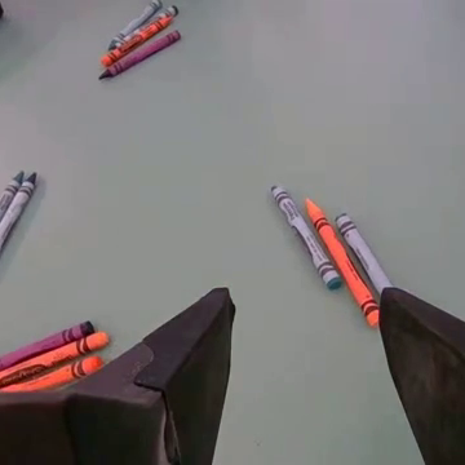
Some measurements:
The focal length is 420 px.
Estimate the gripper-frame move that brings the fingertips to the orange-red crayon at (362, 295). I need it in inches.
Right: 1.6 in; down: 1.9 in; forward: 3.9 in

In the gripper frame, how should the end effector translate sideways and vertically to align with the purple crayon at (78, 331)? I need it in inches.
Left: 4.6 in; down: 2.9 in

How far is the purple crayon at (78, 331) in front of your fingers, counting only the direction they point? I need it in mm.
107 mm

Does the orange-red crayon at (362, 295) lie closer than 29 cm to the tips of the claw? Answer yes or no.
Yes

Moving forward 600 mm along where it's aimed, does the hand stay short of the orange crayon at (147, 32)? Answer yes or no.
No

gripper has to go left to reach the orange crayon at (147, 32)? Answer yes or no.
Yes

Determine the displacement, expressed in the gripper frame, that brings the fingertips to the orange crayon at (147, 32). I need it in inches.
Left: 5.3 in; up: 4.3 in; forward: 14.8 in

